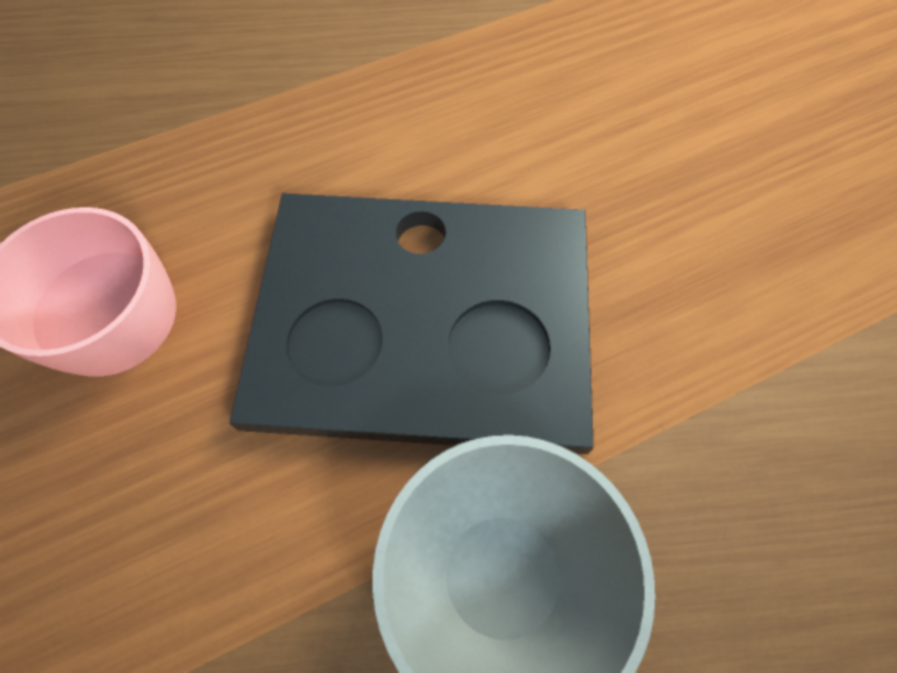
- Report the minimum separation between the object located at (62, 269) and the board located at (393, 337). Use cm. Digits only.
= 3.8
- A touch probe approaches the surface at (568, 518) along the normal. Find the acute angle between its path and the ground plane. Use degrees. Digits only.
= 38
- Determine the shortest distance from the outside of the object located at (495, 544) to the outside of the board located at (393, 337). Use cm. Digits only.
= 1.3
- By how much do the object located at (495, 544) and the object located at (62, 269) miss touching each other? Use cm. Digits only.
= 13.0
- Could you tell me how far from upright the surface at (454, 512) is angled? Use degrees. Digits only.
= 42
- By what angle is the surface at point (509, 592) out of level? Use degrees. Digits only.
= 0
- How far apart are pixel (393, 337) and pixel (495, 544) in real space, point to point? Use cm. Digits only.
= 9.5
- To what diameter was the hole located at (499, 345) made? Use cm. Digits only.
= 4.4
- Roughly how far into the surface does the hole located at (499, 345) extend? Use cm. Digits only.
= 0.5
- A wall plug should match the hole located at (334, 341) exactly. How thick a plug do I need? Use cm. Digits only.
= 4.2
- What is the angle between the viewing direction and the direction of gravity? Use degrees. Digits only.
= 24
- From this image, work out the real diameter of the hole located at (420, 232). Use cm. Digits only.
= 2.4
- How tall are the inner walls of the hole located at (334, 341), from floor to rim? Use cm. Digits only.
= 0.3
